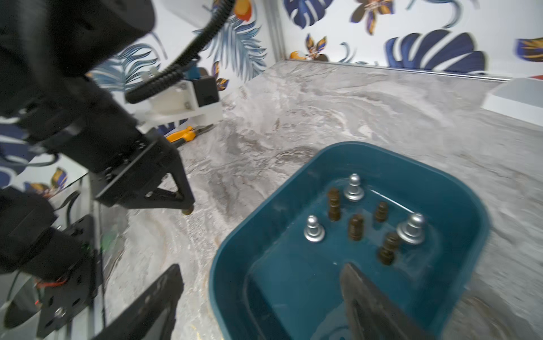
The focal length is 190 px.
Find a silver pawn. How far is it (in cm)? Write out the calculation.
Pixel: (353, 191)
Edges: (349, 176), (356, 201)
Apparent span = √((356 − 349)² + (201 − 176)²) = 26 px
Physical span ≈ 3.5 cm
Distance from the camera = focal length × physical span / apparent span = 190 × 3.5 / 26 = 25.6 cm
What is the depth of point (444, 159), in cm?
27.6
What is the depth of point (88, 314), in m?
0.262
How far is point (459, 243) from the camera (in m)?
0.179
